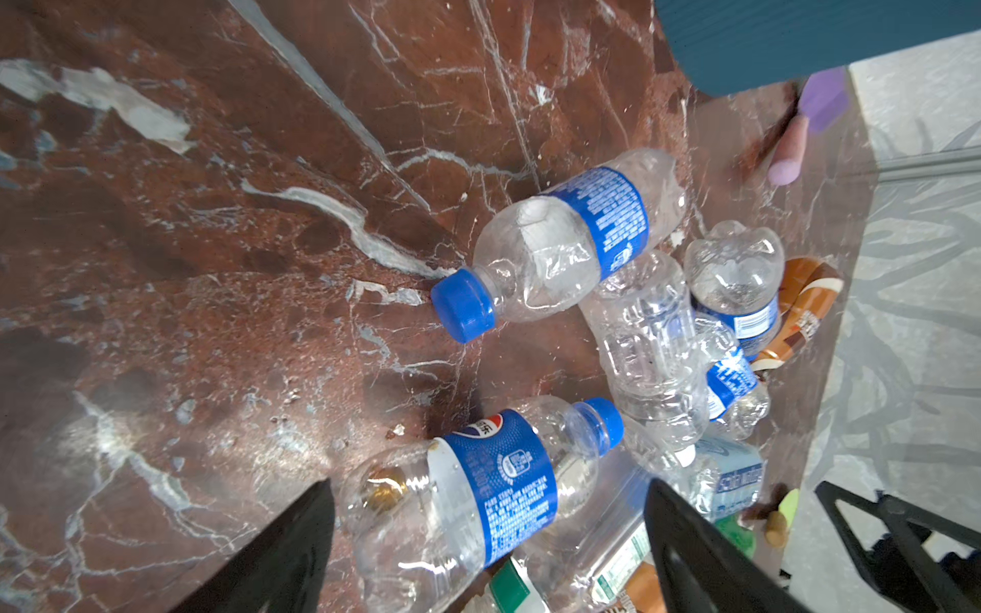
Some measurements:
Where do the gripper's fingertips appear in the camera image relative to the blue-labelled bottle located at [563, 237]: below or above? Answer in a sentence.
In the camera image, the gripper's fingertips are below the blue-labelled bottle located at [563, 237].
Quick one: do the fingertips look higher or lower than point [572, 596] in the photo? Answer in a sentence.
The fingertips are higher in the photo.
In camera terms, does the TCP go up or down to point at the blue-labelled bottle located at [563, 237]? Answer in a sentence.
Camera frame says up.
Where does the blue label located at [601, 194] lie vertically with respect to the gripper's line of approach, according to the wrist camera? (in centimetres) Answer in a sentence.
It's 5.7 cm up.
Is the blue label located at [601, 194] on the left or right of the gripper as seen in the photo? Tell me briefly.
Right, I think.
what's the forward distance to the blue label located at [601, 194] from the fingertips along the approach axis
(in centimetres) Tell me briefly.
11.5 cm from the fingertips.
